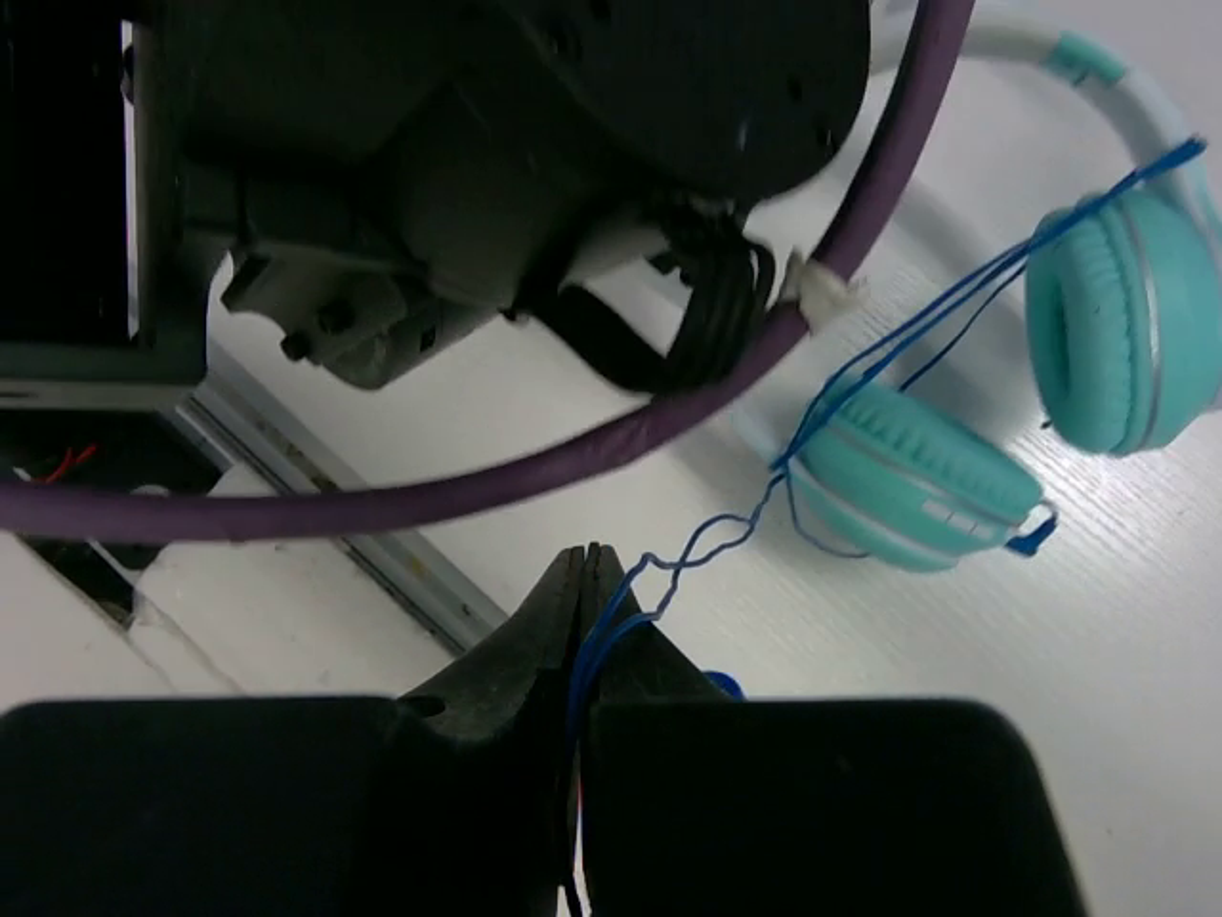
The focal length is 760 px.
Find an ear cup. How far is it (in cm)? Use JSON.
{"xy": [1117, 400], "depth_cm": 24.8}
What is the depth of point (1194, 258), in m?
0.23
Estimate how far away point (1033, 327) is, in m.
0.28
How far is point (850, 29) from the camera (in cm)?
9.1
